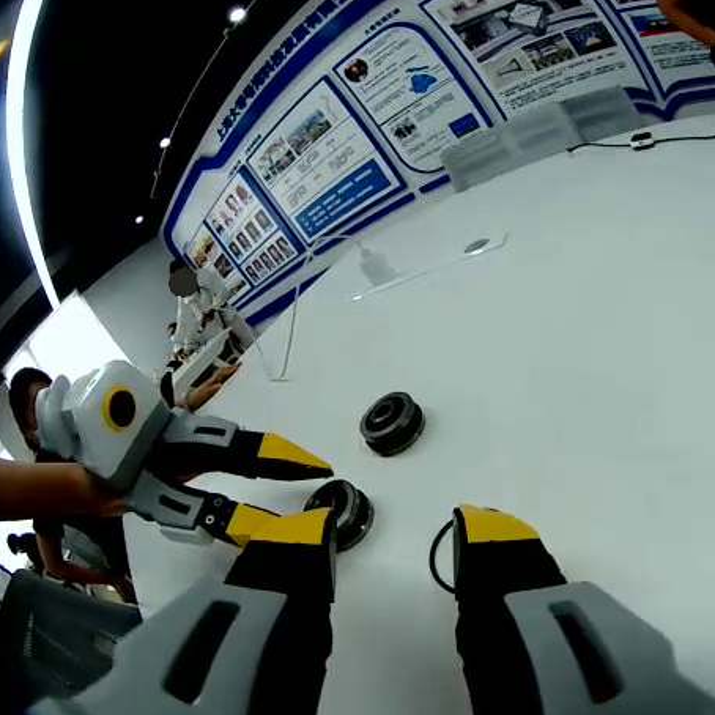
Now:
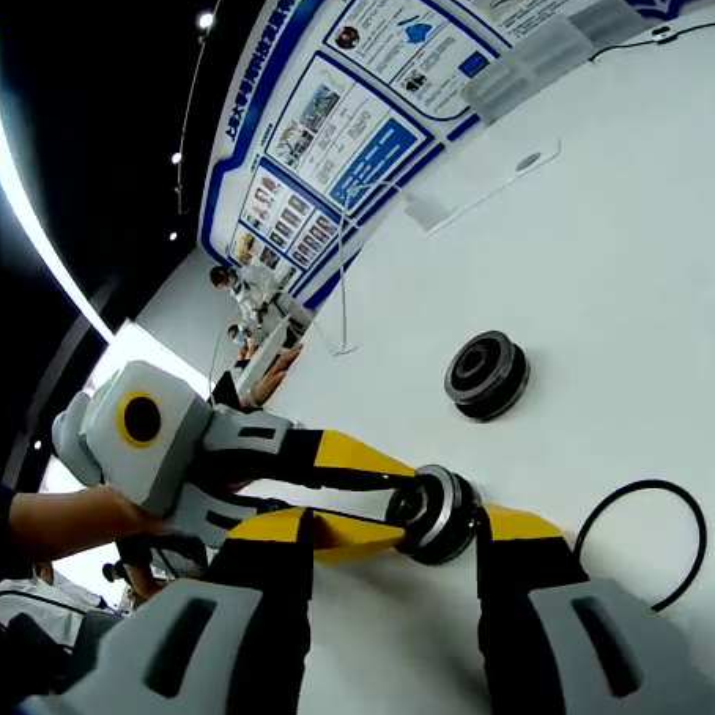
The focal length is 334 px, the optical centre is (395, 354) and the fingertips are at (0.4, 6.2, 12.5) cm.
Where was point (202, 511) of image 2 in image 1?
[155, 494]
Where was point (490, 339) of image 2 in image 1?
[398, 397]
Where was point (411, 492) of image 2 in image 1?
[324, 496]
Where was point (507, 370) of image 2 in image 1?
[406, 422]
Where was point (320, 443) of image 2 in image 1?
[261, 443]
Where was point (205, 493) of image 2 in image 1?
[158, 480]
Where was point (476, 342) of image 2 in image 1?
[388, 398]
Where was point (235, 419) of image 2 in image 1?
[190, 420]
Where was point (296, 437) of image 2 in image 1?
[242, 436]
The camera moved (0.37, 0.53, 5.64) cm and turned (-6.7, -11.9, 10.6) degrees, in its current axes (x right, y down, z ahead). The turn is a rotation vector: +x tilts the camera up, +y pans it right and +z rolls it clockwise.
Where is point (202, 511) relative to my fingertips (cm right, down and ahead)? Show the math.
Same point in image 1: (155, 494)
Lens distortion: too large to triangulate
Depth by eye ≈ 13.3 cm
Right of the camera ≈ -9.6 cm
Down from the camera ≈ 7.8 cm
From the fingertips = (right, down, depth) − fingertips = (-9.6, 7.8, 13.3) − (0.4, 6.2, 12.5) = (-10.0, 1.6, 0.8) cm
Between the fingers? no
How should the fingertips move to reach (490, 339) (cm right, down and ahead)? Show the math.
Same point in image 1: (398, 397)
Lens distortion: too large to triangulate
Depth by eye ≈ 16.1 cm
Right of the camera = (x − centre x) × depth ÷ focal length = (490 − 395) × 16.1 ÷ 334 = 4.6 cm
Down from the camera = (y − centre y) × depth ÷ focal length = (339 − 354) × 16.1 ÷ 334 = -0.7 cm
From the fingertips = (right, down, depth) − fingertips = (4.6, -0.7, 16.1) − (0.4, 6.2, 12.5) = (4.2, -6.9, 3.6) cm
Between the fingers? no
